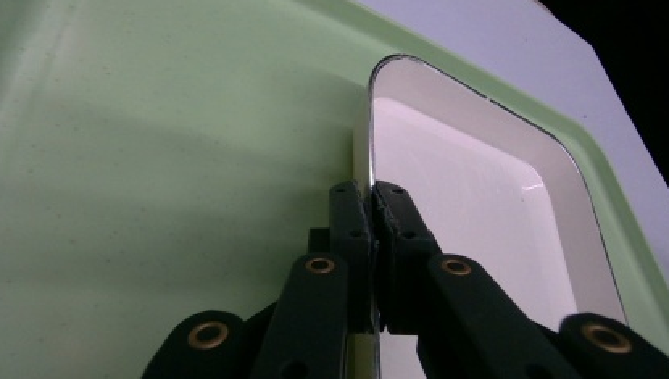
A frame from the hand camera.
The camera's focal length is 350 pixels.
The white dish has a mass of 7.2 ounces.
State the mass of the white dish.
7.2 ounces

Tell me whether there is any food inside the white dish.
No, no food can be seen in the white dish.

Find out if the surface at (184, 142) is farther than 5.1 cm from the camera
Yep.

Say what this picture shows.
A black gripper is closed around the rim of a white rectangular dish with a dark edge, which sits in a pale green tray.

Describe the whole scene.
A black two-fingered gripper with brass-coloured fittings reaches up from the bottom of the view, its fingers on either side of the wall of an empty white dish with a dark rim. The dish rests at the right side of a pale green tray with small speckles. Beyond the tray are a pale lavender-looking surface and a dark area in the top right corner.

